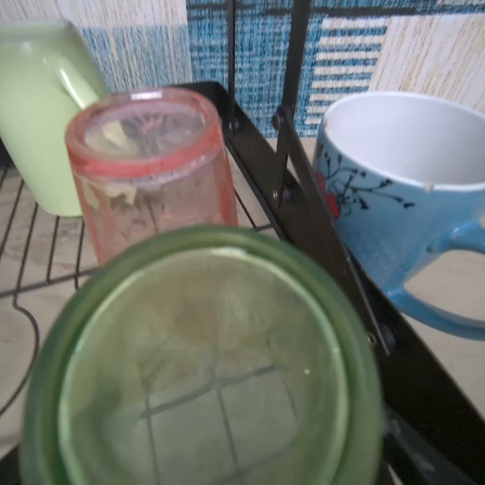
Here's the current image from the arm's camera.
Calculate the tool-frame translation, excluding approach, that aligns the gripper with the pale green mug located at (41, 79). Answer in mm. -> Aligning the claw with the pale green mug located at (41, 79) in gripper coordinates takes 105mm to the left and 95mm up.
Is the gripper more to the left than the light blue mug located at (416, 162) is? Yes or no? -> yes
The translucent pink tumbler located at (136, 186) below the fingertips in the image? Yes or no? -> No.
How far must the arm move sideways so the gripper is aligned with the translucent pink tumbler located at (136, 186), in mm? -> 33mm to the left, approximately.
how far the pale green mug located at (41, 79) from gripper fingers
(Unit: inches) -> 7.2in.
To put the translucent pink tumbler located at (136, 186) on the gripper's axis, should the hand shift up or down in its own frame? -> For pointing at the translucent pink tumbler located at (136, 186), the required vertical shift in the end effector's frame is up.
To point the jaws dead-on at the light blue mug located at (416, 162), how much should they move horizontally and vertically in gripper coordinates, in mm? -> Aligning the claw with the light blue mug located at (416, 162) in gripper coordinates takes 114mm to the right and 54mm up.
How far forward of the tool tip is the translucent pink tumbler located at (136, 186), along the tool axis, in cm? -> Roughly 3.5cm.
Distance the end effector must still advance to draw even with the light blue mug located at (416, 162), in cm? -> The light blue mug located at (416, 162) is 10.2cm ahead.
